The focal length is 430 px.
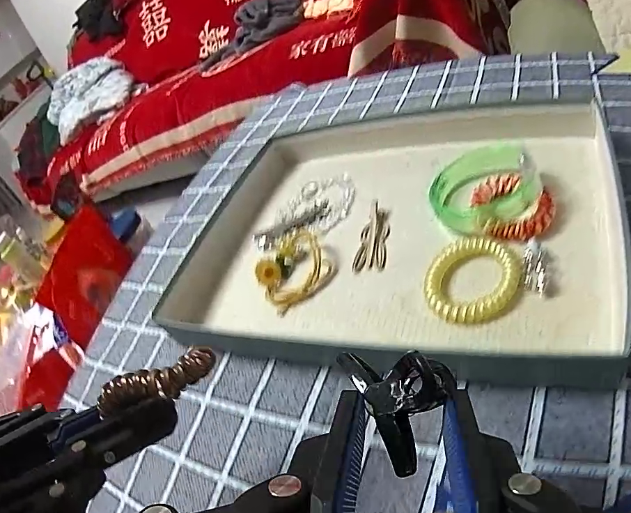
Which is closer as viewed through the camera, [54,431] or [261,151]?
[54,431]

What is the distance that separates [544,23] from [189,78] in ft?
4.149

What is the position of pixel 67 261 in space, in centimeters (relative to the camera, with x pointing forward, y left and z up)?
(58.9, 39.1, 0.1)

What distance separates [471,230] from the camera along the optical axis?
244mm

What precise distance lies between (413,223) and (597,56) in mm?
295

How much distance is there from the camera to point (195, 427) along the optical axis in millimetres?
253

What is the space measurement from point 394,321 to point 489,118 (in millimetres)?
180

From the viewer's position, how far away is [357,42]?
3.011 feet

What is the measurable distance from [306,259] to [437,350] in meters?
0.145

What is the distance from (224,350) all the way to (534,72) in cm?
38.0

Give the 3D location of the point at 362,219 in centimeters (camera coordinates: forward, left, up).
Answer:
(30.7, -3.3, 2.6)

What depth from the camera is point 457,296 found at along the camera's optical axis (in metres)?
0.226

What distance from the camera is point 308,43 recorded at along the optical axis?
1.101m

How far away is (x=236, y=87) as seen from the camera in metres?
1.248

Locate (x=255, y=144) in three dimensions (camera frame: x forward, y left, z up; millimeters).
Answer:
(498, 74, 133)

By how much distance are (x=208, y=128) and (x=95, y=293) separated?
892mm

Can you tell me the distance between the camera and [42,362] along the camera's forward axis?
16.88 inches

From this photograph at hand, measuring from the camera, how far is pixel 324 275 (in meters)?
0.283

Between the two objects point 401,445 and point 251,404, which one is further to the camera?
point 251,404

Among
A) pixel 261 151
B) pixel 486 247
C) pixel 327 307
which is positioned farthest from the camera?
pixel 261 151

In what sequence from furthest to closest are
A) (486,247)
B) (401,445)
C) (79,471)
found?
(486,247), (79,471), (401,445)

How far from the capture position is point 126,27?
1948mm
